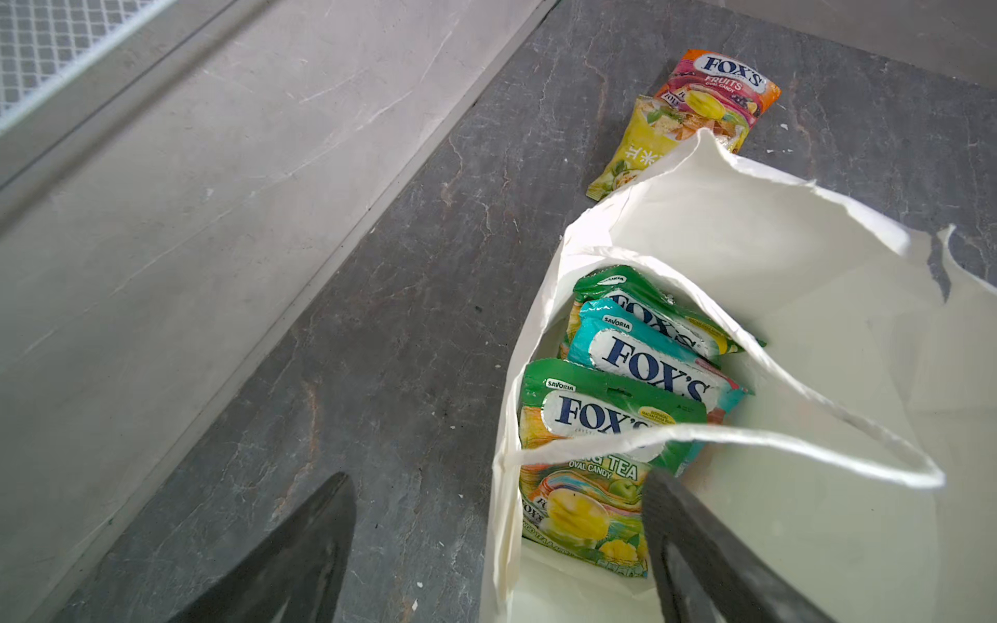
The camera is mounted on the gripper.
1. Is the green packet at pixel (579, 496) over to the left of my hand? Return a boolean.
False
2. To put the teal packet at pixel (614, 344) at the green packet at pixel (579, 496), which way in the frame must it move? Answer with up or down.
down
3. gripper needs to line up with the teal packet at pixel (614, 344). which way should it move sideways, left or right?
right
